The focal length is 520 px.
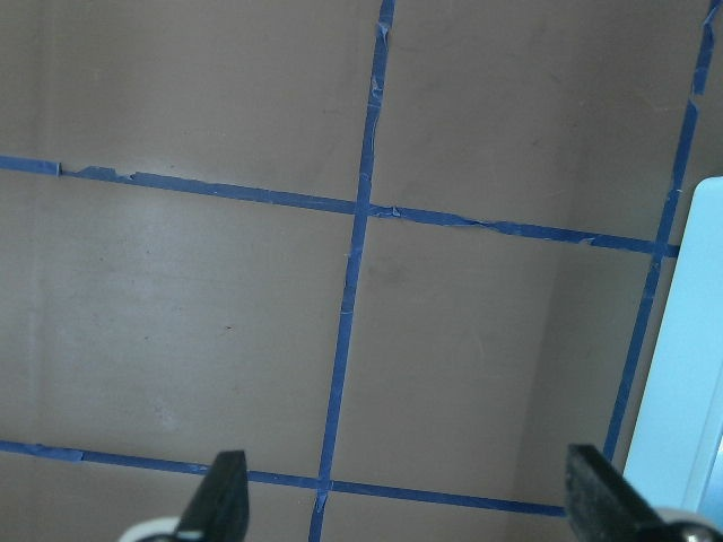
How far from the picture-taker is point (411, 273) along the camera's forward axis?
1.365ft

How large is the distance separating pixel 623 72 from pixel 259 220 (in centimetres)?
29.6

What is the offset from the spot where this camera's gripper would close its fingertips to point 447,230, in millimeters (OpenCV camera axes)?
(52, -89, 250)

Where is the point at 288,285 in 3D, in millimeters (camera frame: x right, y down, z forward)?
(-64, 14, 417)

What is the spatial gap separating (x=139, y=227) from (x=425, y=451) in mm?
298

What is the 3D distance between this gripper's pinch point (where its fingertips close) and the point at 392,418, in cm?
28.8

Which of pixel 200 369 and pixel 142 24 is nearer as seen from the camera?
pixel 142 24

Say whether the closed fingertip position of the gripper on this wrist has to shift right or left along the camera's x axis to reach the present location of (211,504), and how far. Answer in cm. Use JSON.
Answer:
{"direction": "left", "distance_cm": 4.6}

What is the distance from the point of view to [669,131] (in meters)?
0.396

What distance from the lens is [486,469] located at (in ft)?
1.473

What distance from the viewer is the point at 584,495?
0.132m

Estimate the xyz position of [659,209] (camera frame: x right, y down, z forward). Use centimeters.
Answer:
(22.7, -4.5, 40.8)

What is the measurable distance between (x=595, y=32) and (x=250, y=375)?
1.233ft

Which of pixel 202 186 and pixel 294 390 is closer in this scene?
pixel 202 186

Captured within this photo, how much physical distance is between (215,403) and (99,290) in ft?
0.428

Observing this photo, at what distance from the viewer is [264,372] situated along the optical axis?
43.1cm

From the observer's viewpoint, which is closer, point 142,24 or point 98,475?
point 142,24

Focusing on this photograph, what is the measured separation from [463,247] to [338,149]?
124 millimetres

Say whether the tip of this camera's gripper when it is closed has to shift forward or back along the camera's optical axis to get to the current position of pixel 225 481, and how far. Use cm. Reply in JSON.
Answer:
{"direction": "back", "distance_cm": 3.4}

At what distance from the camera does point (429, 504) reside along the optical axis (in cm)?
45.5

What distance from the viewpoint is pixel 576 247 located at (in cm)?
41.3

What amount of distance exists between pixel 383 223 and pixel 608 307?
19.5cm

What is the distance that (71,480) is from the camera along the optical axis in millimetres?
449

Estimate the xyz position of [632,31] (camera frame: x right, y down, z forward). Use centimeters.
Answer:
(19.4, -17.4, 38.2)

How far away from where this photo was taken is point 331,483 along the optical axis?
451 millimetres
